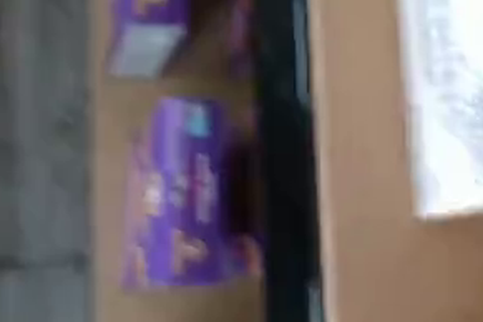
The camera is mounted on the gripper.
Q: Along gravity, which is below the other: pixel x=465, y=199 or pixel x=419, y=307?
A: pixel x=419, y=307
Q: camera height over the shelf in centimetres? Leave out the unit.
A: 29.5
